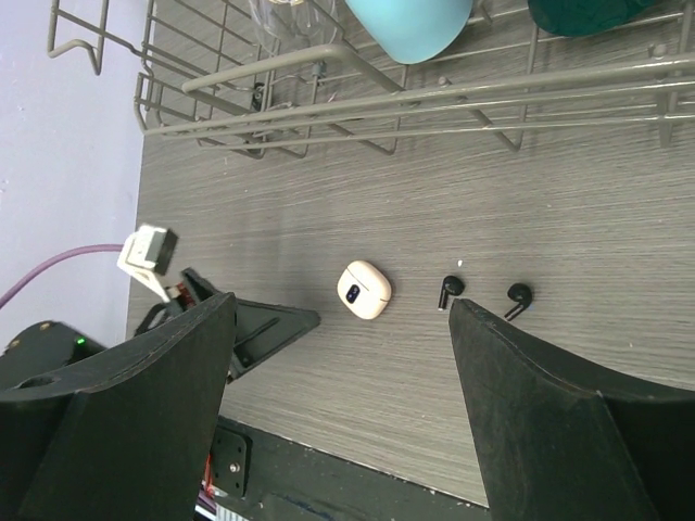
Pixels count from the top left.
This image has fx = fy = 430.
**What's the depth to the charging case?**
38.4 centimetres

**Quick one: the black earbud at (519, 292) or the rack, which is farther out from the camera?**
the rack

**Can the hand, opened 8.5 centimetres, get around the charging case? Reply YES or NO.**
YES

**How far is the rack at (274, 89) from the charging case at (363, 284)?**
28.7 centimetres

